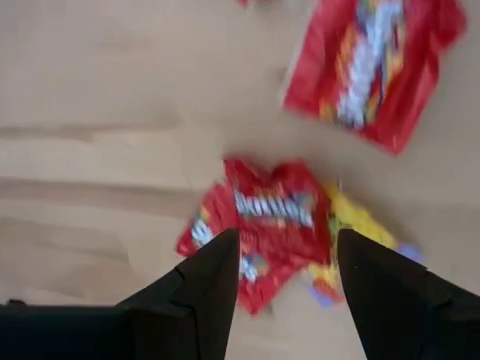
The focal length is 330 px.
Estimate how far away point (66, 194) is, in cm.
27.9
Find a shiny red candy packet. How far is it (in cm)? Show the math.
Position in the image: (374, 76)
Edges: (308, 27), (436, 82)
Size in the image = √((436 − 308)² + (82 − 27)²) = 139 px
Actual size ≈ 6.7 cm
Depth = focal length × actual size / size in the image = 330 × 6.7 / 139 = 15.9 cm
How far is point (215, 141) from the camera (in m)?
0.211
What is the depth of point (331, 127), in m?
0.184
